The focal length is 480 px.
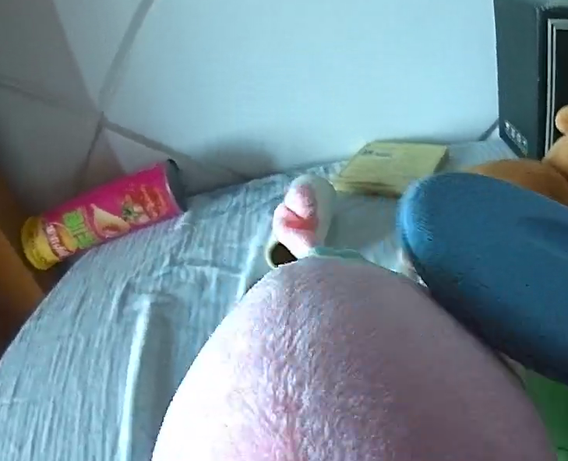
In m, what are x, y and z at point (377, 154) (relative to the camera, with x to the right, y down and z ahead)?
(0.101, -0.088, 0.532)

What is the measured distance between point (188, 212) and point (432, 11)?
13.97 inches

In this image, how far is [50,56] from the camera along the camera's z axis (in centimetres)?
50.8

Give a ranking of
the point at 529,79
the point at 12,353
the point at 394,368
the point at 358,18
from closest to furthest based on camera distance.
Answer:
the point at 394,368, the point at 529,79, the point at 12,353, the point at 358,18

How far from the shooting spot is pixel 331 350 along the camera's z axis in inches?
2.61

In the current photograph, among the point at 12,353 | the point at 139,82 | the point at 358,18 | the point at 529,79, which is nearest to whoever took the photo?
the point at 529,79

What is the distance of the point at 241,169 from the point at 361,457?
0.556m

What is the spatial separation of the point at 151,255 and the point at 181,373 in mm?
186

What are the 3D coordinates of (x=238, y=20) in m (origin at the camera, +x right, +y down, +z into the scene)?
(-0.057, -0.235, 0.497)

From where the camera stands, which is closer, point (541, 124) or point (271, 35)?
point (541, 124)

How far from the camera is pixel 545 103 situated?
0.401 metres

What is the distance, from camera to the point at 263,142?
1.898 feet

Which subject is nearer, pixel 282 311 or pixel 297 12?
pixel 282 311

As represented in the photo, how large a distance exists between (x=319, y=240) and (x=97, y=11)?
1.222ft

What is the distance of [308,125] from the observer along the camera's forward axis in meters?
0.564

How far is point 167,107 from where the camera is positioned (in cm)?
55.3

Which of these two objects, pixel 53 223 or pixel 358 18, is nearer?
pixel 358 18

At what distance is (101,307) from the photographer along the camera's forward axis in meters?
0.457

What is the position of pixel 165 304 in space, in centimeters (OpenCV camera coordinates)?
(-10.8, 6.3, 42.5)

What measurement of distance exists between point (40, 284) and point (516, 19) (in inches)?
23.90

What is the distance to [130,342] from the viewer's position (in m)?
0.400

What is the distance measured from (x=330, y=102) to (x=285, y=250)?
9.01 inches

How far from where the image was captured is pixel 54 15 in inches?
18.89
